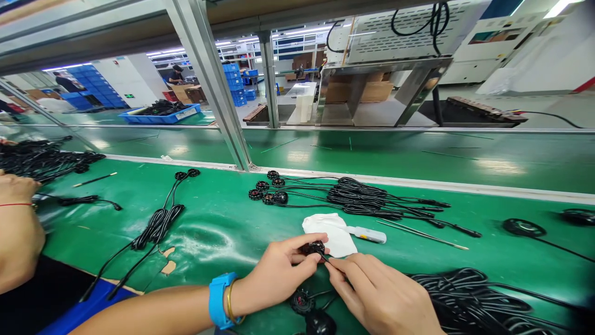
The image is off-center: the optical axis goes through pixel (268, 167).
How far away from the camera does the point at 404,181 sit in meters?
0.409

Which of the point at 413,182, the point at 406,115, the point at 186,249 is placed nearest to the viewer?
the point at 186,249

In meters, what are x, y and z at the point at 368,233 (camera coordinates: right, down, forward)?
(0.194, 0.170, 0.283)

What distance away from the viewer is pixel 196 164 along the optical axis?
587 millimetres

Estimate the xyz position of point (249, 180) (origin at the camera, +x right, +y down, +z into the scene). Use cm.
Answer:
(-6.3, 5.7, 47.5)

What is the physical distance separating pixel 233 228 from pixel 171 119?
1146 mm

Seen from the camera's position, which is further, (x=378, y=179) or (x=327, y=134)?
(x=327, y=134)

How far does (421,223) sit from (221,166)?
0.578 m

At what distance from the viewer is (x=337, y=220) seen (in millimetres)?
316

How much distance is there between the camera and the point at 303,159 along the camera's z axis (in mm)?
772

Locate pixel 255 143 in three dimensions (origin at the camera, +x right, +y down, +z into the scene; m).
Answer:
(-0.060, -0.151, 0.695)

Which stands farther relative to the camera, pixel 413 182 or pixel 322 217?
pixel 413 182

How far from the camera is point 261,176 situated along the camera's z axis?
0.492 meters

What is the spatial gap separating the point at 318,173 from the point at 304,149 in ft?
1.164

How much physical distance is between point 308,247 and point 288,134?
0.665m

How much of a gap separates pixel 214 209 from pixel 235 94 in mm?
4104

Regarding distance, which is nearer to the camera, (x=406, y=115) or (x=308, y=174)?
(x=308, y=174)

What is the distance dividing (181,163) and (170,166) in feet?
0.162

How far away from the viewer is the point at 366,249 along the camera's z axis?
0.916 ft

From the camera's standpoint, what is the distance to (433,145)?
65.1 cm

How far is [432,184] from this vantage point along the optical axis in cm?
38.9

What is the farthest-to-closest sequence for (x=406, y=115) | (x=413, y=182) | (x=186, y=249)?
(x=406, y=115), (x=413, y=182), (x=186, y=249)

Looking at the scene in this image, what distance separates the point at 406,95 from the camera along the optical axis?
2.248 feet
